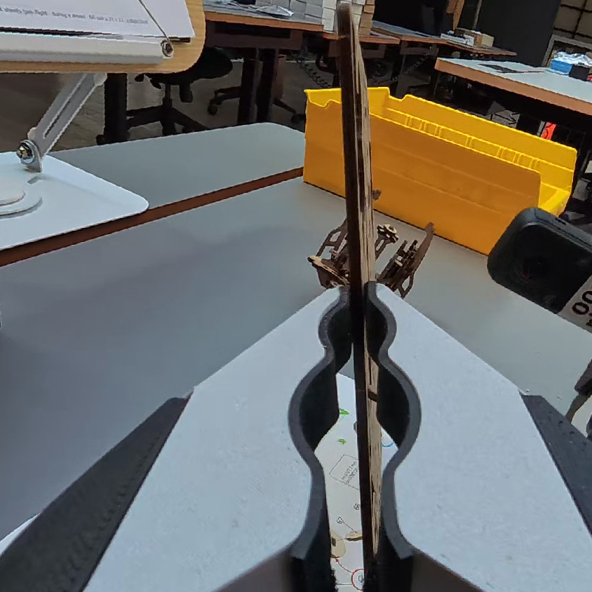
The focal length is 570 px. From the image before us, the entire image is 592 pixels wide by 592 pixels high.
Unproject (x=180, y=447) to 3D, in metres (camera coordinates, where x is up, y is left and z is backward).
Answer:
(-0.023, 0.017, -0.087)

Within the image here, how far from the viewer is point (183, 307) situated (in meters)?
0.41

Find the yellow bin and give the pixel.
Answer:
(441, 156)

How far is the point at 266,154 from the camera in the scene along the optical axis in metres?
0.78

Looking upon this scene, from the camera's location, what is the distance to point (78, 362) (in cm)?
33.7

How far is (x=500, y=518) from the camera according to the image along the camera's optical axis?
0.07 metres

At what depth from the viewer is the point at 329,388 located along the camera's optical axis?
105mm

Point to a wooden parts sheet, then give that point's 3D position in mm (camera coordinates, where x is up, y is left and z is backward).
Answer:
(355, 135), at (35, -14, -127)

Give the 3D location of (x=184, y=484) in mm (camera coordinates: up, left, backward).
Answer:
(-27, 15, -80)

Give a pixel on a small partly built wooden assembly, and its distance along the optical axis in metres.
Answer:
(407,264), 0.409 metres

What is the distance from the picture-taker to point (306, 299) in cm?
44.8

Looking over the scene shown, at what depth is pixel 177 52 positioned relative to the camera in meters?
0.50

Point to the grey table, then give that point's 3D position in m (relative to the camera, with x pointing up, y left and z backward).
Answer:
(142, 324), at (-0.020, 0.097, -0.381)

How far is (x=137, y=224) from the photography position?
1.692 ft
